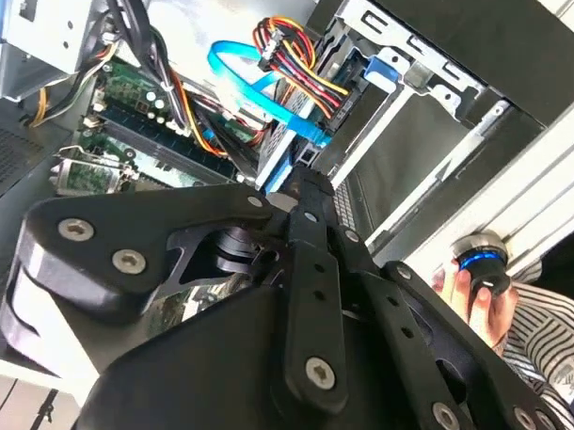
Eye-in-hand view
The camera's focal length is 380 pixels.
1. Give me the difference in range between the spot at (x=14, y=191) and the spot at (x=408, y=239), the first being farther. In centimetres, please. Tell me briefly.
I'd say 6.5 centimetres.
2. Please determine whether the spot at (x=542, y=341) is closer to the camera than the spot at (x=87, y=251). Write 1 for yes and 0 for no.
0
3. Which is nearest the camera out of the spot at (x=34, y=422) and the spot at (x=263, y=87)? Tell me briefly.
Looks like the spot at (x=263, y=87).
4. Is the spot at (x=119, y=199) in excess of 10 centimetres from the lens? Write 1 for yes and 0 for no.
0
